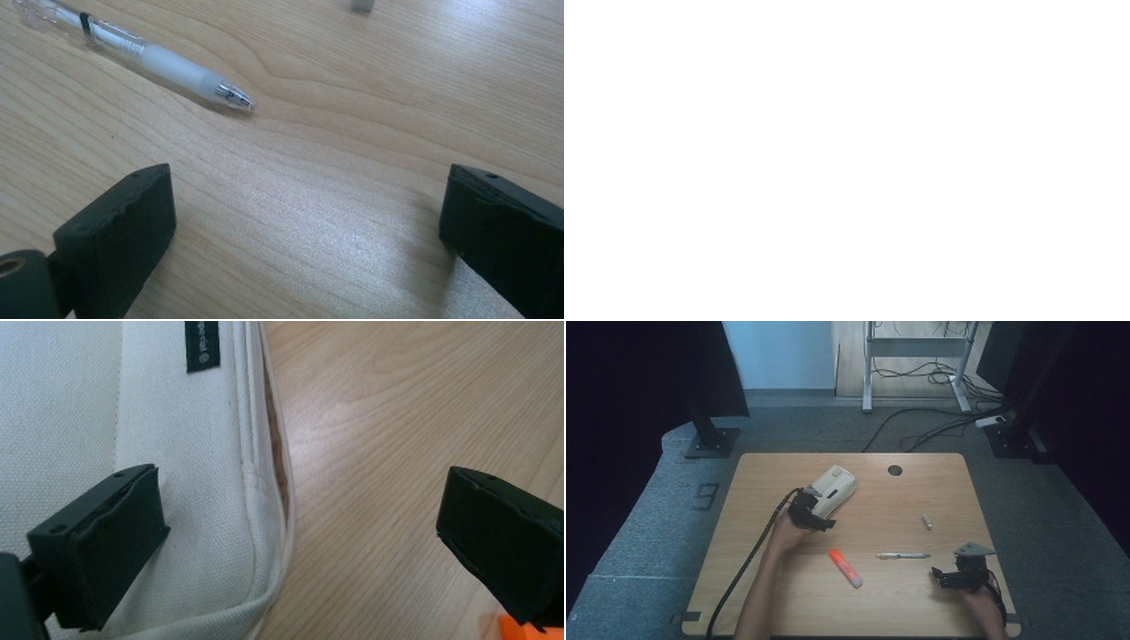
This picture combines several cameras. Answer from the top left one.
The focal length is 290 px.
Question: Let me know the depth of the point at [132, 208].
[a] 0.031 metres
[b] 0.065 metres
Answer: [b]

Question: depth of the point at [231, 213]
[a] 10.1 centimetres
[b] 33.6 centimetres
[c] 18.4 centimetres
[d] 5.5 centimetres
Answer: [a]

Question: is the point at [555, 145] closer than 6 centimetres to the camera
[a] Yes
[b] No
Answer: [b]

